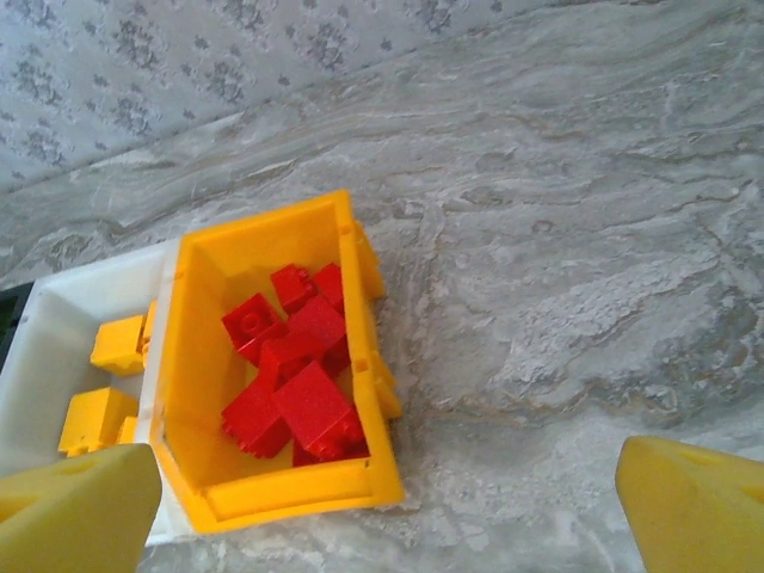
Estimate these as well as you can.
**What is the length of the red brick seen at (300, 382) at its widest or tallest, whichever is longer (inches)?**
1.9 inches

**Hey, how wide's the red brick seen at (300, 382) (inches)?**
1.3 inches

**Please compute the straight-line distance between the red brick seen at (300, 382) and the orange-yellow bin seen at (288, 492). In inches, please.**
2.3 inches

